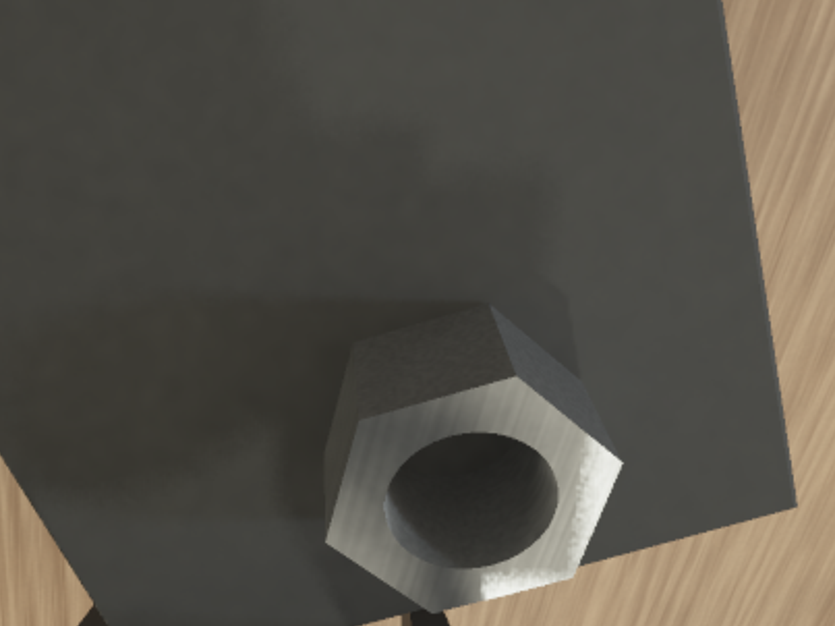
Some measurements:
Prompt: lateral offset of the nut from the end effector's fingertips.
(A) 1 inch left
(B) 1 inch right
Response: B

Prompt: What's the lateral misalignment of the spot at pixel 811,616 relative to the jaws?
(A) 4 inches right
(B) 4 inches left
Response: A

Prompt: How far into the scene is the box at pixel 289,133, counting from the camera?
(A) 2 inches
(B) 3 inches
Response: B

